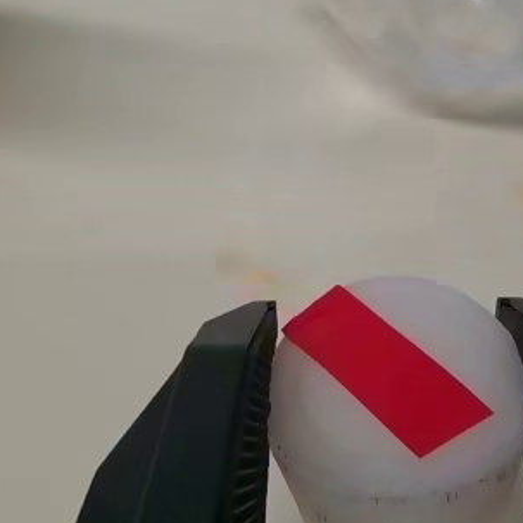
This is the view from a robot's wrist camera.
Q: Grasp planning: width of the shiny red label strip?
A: 1.0 centimetres
